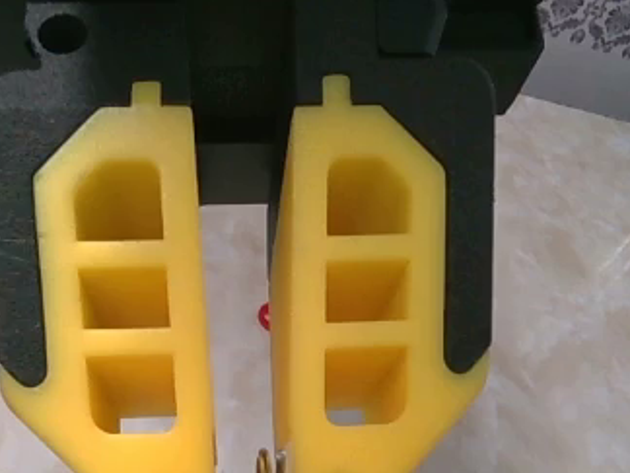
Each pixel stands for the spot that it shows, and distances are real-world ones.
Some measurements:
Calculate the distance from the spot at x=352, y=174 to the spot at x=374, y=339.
Straight line: 2.2 centimetres.
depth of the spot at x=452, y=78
Depth: 10.3 centimetres.
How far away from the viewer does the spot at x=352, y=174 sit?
I'd say 10.2 centimetres.
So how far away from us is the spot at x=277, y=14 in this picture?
The depth is 11.3 centimetres.
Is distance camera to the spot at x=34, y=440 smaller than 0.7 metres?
yes
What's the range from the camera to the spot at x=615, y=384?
Around 49.7 centimetres.
